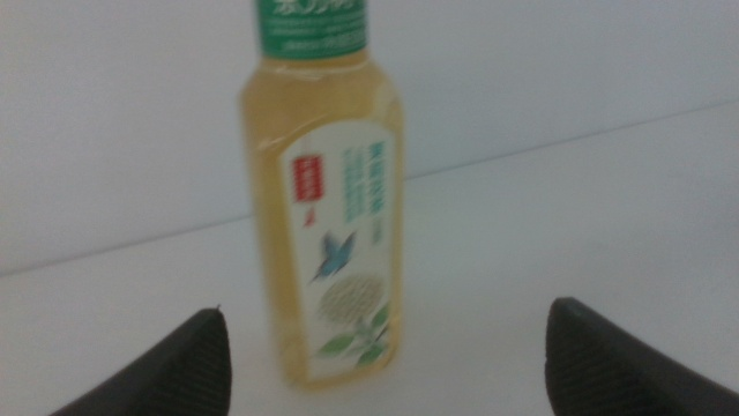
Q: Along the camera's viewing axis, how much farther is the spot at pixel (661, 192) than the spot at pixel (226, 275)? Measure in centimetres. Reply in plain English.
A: 8.5 cm.
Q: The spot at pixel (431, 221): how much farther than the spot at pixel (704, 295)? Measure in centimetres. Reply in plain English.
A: About 7.5 cm further away.
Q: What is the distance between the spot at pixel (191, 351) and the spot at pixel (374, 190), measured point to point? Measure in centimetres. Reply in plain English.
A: It's about 11.1 cm.
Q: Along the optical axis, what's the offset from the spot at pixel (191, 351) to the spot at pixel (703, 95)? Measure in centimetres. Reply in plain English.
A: Around 42.2 cm deeper.
